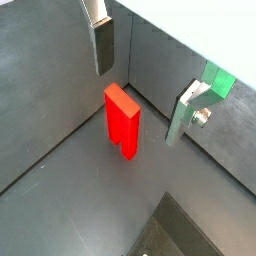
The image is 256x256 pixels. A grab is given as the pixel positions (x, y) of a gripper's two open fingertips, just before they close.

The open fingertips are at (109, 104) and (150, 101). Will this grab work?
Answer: No

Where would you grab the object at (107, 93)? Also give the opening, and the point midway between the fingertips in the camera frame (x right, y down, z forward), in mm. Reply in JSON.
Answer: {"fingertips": [[100, 106], [144, 127]], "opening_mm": 86, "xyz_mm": [-6, -16, 276]}

